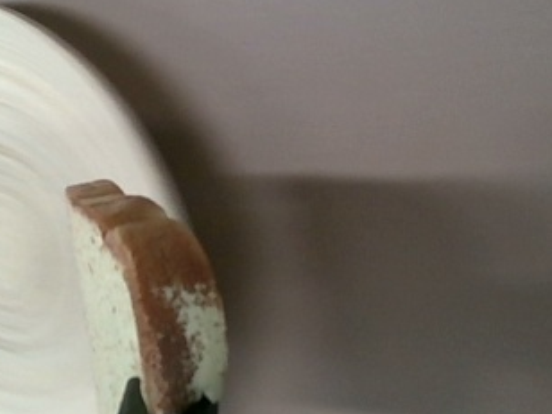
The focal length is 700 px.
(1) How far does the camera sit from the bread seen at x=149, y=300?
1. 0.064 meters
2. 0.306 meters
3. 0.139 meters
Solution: 3. 0.139 meters
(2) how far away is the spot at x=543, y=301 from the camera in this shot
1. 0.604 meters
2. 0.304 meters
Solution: 2. 0.304 meters
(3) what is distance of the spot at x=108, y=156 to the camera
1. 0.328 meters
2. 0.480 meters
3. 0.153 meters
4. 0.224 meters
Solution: 1. 0.328 meters
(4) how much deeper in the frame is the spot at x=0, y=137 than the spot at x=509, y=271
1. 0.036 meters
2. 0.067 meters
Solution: 2. 0.067 meters
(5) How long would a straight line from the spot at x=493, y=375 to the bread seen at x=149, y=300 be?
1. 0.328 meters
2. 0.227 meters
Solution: 2. 0.227 meters
